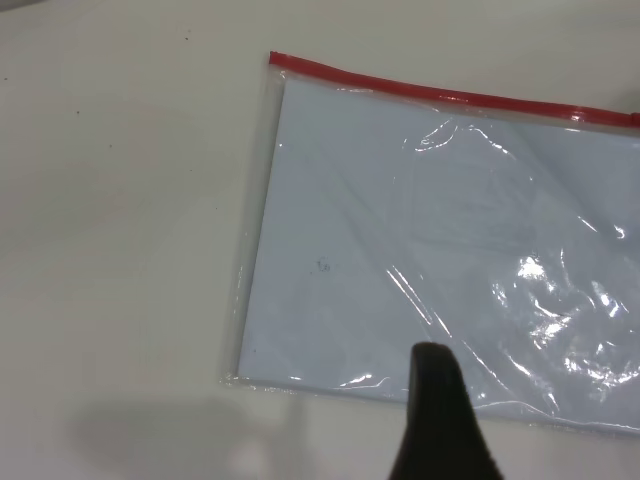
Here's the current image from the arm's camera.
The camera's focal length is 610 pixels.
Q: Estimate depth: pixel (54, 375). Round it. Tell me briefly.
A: It's roughly 34cm from the lens.
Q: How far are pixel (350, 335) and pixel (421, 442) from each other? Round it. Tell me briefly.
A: Somewhere around 30cm.
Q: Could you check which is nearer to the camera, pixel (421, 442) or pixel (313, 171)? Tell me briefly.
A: That would be pixel (421, 442).
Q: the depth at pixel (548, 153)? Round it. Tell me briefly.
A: The camera is 44cm from pixel (548, 153).
